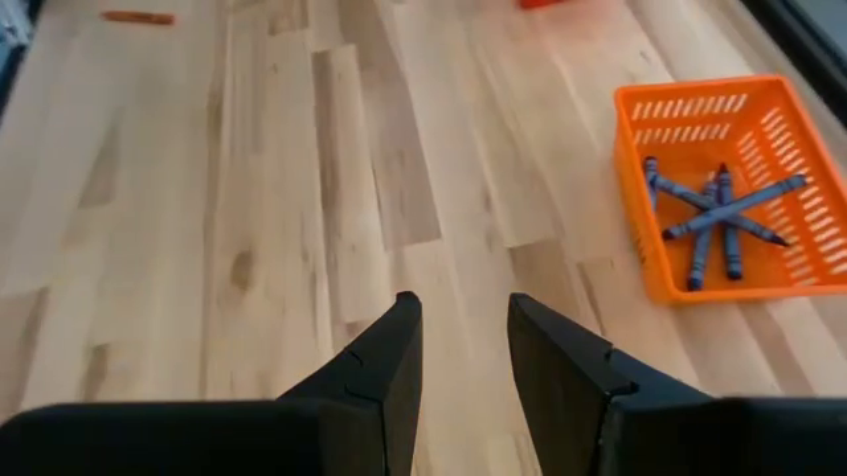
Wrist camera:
**Looking at the photo, should the gripper move up or down to increase its distance from the orange basket located at (x=733, y=120)?**
down

**In the frame, is the orange basket located at (x=733, y=120) left or right of the gripper jaws?**
right

**For moving the crayon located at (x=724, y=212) to the orange basket located at (x=733, y=120), state the direction in the image: up or down.**
up

**Along the horizontal axis, is the crayon to the left of the gripper? Answer yes or no.**
no

**Would a 30cm advance of the gripper leave its fingertips short of the spot where they're even with the crayon? Answer yes or no.**
no

